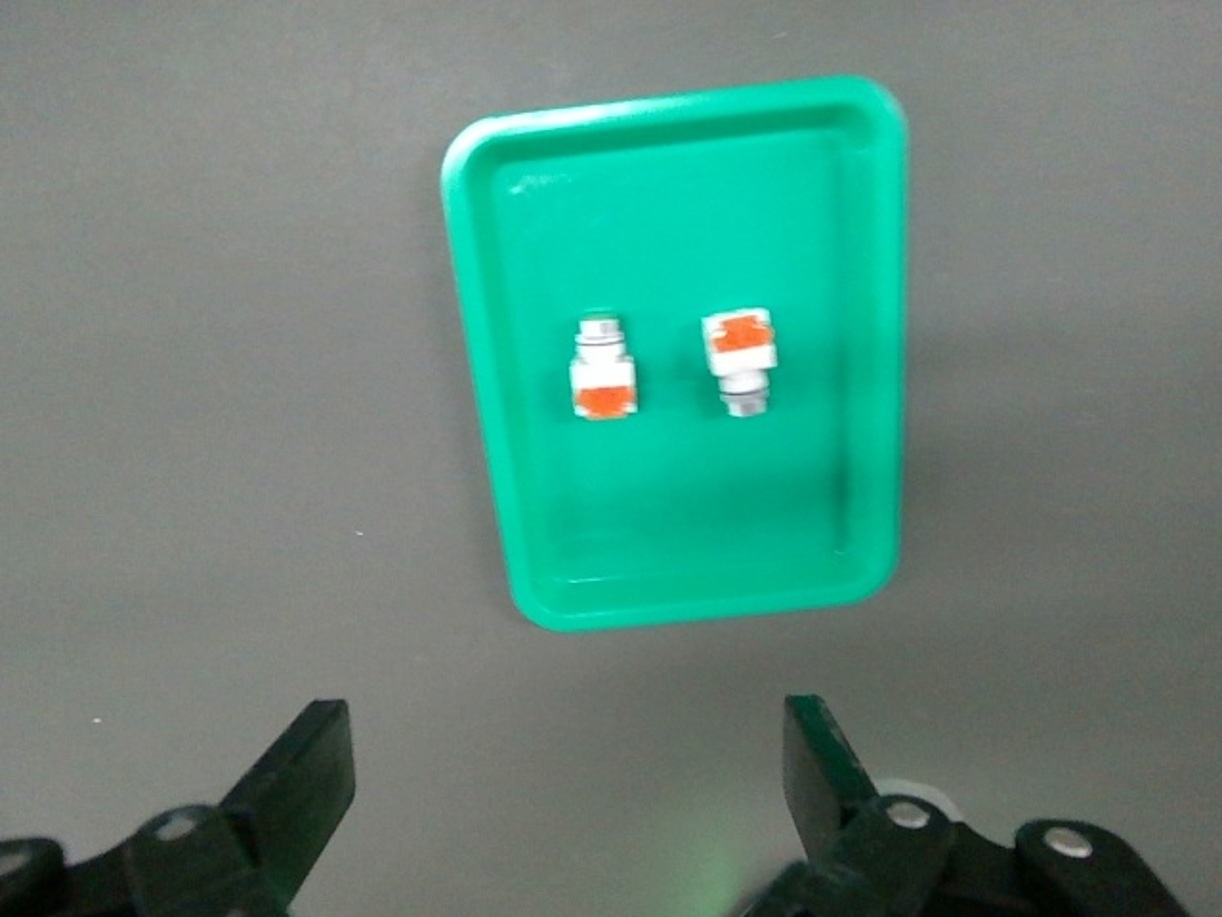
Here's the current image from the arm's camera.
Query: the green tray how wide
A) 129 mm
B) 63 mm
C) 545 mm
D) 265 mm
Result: D
